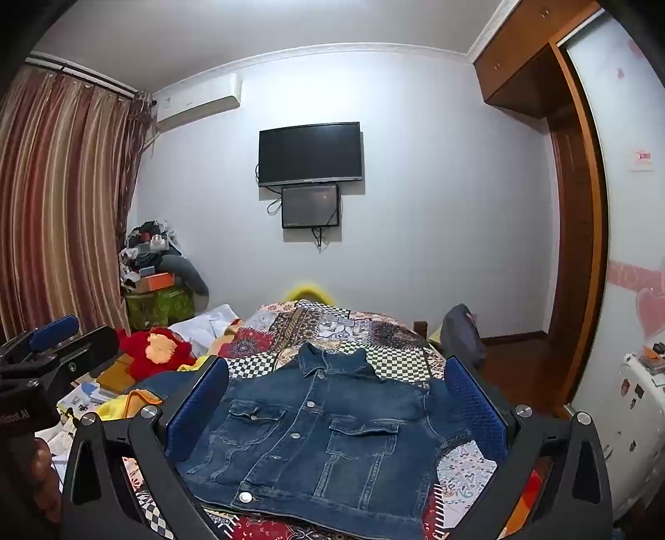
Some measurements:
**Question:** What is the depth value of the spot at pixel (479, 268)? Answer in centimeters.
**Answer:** 174.5 centimeters

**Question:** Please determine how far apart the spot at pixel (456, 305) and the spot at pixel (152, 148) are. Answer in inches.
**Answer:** 119.8 inches

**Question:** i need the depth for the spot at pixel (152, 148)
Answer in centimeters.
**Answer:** 173.6 centimeters

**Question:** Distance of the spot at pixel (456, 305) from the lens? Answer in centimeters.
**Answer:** 175.5 centimeters

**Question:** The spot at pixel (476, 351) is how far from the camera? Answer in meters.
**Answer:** 1.520 meters

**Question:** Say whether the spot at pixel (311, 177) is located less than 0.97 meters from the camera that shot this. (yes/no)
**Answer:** no

